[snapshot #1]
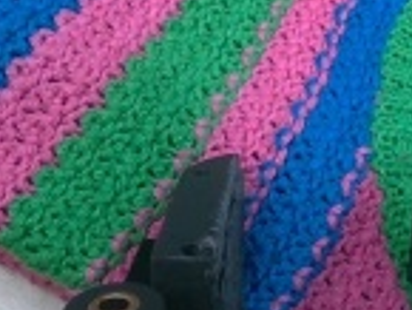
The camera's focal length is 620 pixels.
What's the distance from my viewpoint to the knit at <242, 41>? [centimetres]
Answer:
I'd say 10.7cm.
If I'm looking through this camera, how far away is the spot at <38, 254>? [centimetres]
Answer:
Depth: 9.3cm.
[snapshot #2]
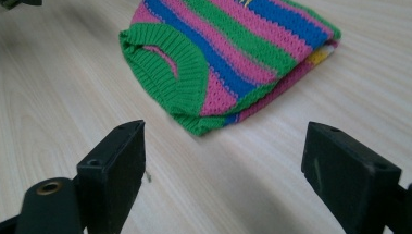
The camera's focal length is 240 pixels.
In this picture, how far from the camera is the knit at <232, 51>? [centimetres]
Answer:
It's roughly 18.0cm from the lens.
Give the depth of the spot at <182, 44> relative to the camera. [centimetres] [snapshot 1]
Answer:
It's about 10.5cm away.
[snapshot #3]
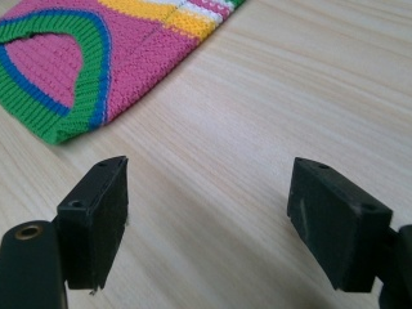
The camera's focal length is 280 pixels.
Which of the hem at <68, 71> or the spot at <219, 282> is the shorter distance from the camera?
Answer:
That's the spot at <219, 282>.
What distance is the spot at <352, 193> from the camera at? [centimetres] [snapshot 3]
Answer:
Estimated at 7.1cm.
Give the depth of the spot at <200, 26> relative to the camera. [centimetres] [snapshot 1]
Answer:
I'd estimate 10.8cm.
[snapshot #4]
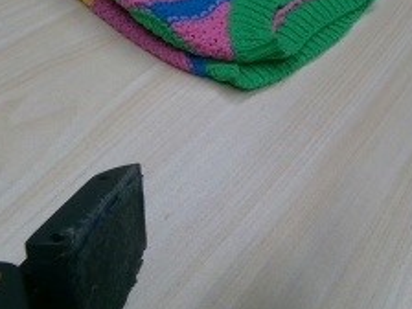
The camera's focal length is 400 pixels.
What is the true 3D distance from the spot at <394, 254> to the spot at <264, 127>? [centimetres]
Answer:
The distance is about 7.7cm.
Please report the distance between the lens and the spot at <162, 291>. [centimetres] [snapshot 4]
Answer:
That's 13.9cm.
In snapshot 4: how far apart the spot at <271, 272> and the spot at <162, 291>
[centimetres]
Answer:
I get 3.9cm.
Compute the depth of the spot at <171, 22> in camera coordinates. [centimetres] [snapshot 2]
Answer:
Somewhere near 21.1cm.
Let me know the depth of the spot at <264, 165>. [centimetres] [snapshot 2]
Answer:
Its depth is about 15.1cm.
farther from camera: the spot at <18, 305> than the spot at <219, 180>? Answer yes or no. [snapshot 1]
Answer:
Yes
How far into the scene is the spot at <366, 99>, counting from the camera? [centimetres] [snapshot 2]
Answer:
The spot at <366, 99> sits about 15.8cm away.
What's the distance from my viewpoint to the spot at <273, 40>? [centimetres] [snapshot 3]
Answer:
About 15.6cm from the camera.
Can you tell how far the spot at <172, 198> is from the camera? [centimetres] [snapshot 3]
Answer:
I'd estimate 12.7cm.
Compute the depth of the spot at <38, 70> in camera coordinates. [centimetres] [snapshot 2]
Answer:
Somewhere near 24.6cm.
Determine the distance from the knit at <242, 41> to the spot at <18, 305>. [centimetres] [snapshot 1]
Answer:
About 6.3cm.
